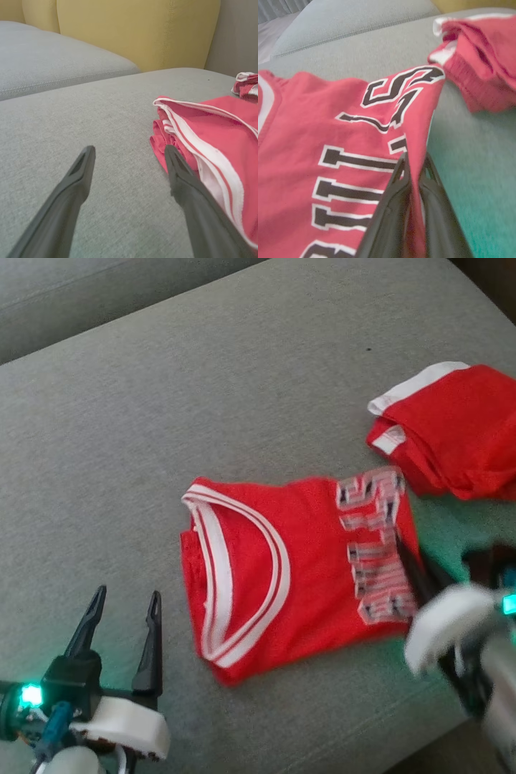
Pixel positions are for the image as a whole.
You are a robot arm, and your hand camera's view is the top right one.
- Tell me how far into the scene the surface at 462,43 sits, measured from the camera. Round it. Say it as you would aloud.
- thirteen centimetres
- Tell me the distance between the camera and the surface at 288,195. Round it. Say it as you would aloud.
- eleven centimetres
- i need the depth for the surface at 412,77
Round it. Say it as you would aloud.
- thirteen centimetres
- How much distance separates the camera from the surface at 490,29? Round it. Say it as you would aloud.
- twelve centimetres
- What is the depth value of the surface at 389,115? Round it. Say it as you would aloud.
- twelve centimetres
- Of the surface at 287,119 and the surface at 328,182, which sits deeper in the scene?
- the surface at 287,119
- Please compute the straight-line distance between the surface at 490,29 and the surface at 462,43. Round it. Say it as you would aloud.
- two centimetres
